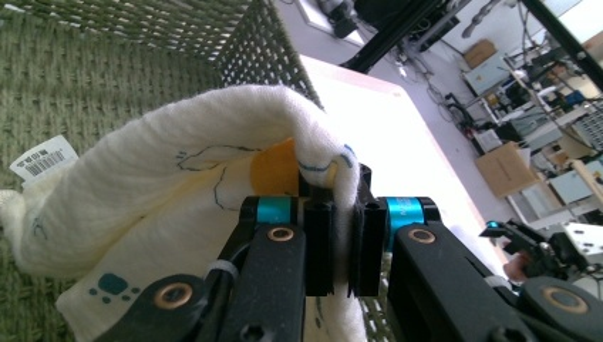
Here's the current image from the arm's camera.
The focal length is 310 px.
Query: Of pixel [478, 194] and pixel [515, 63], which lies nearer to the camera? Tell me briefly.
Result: Of pixel [478, 194] and pixel [515, 63], the lower depth value goes to pixel [478, 194].
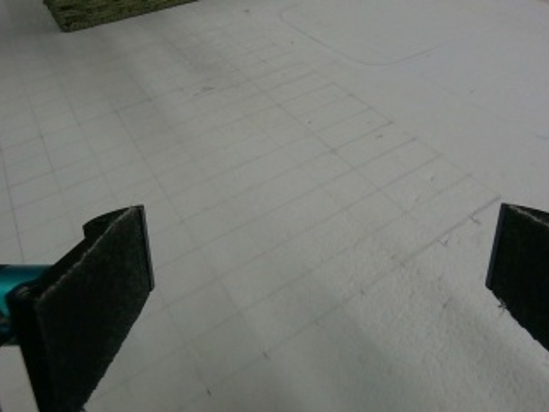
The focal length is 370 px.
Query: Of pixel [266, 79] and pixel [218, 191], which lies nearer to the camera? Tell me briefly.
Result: Of pixel [266, 79] and pixel [218, 191], the lower depth value goes to pixel [218, 191].
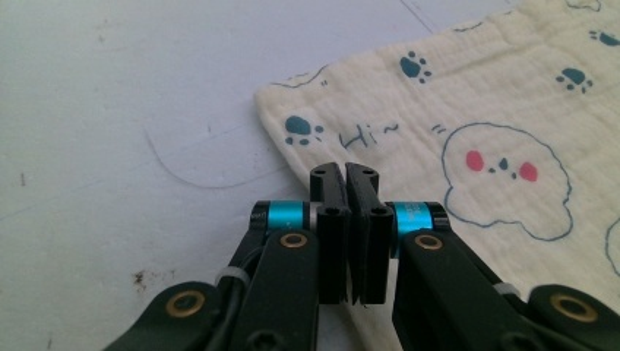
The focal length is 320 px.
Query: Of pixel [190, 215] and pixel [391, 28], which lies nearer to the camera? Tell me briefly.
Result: Of pixel [190, 215] and pixel [391, 28], the lower depth value goes to pixel [190, 215].
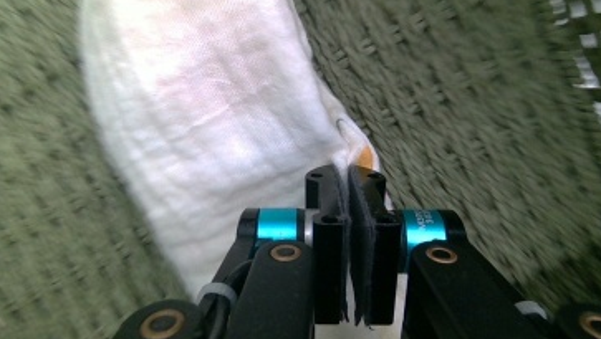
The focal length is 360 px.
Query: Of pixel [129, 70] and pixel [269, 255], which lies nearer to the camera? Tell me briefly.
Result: Of pixel [129, 70] and pixel [269, 255], the lower depth value goes to pixel [269, 255].
